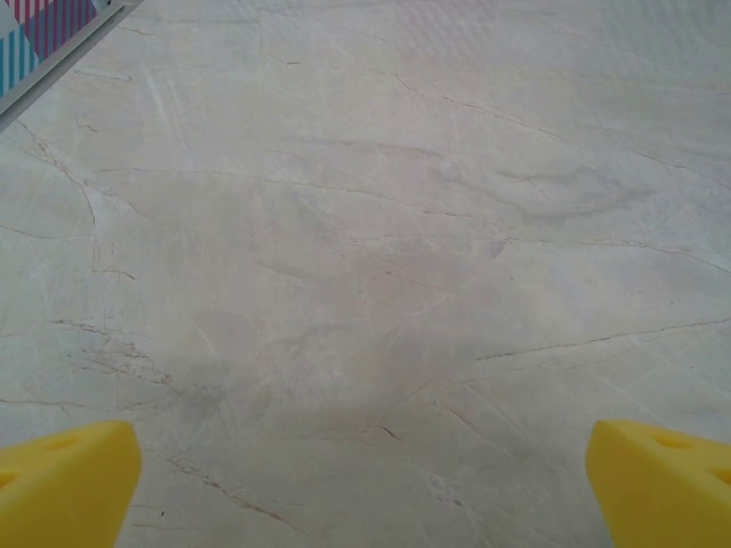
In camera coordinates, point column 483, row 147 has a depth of 22.4cm.
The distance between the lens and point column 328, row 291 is 17.2cm.
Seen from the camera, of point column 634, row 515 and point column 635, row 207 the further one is point column 635, row 207.
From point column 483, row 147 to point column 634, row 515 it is 18.0cm.
